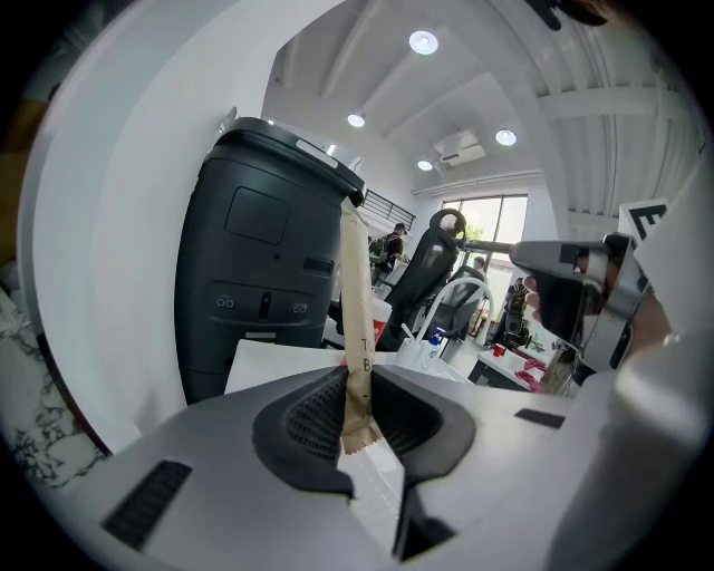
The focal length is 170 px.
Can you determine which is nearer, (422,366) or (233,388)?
(233,388)

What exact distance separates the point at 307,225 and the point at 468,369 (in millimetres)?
2962

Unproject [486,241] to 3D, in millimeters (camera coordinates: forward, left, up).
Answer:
(4022, -3712, 1286)

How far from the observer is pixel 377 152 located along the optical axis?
4.755m

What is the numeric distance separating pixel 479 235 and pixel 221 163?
5.854 m

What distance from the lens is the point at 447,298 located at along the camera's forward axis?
47.06 inches

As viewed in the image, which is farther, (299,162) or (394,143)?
(394,143)

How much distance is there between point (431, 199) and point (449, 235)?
6400 millimetres

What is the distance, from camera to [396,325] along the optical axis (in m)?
0.868

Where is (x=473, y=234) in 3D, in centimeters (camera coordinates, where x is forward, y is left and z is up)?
(449.8, -362.3, 160.8)

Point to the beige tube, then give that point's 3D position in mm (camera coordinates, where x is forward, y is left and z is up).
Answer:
(354,300), at (108, 2, -9)

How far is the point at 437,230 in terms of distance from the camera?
666 millimetres

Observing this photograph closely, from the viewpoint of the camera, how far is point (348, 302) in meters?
0.107

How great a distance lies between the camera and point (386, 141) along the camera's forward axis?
4.617 meters

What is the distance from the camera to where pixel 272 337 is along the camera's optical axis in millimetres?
514

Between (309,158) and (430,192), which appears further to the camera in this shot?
(430,192)

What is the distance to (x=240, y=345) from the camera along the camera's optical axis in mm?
329

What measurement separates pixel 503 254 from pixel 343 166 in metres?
5.182
